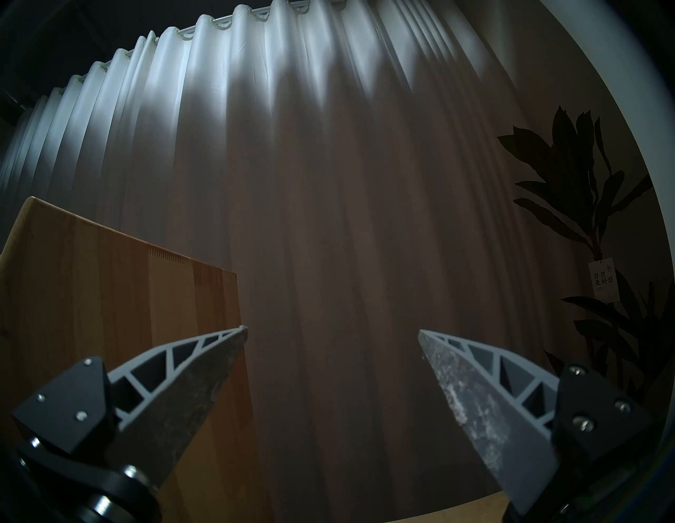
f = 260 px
<question>Tell me the distance from the viewpoint to the spot at pixel 219,73. Roughly is fine. Write numbers in words.</question>
<answer>one hundred eleven centimetres</answer>
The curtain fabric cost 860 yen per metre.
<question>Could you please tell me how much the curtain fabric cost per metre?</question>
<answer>860 yen</answer>
<question>Looking at this photo, is the curtain at pixel 328,182 farther from the camera than the spot at pixel 330,357?</question>
<answer>yep</answer>
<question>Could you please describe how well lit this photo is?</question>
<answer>The photo is quite dim, with the brightest light falling near the top left.</answer>
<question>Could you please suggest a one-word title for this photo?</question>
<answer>Stillness</answer>
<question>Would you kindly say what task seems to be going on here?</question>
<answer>No clear task is visible, as the gripper is open and holding nothing.</answer>
